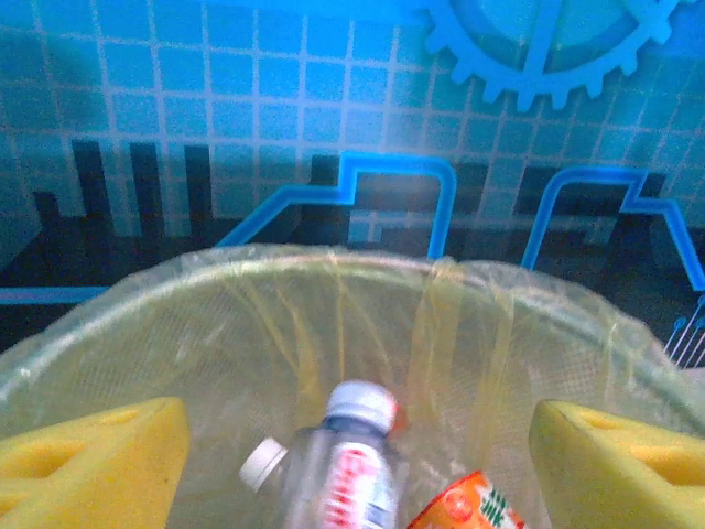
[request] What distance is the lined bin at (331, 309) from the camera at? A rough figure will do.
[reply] 26 cm
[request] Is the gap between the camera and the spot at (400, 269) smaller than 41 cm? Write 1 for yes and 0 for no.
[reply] 1
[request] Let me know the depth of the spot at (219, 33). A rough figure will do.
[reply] 33 cm
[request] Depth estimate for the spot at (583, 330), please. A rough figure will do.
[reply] 21 cm
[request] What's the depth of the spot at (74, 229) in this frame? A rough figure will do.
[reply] 38 cm
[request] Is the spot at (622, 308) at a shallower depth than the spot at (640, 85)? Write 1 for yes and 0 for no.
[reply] 0
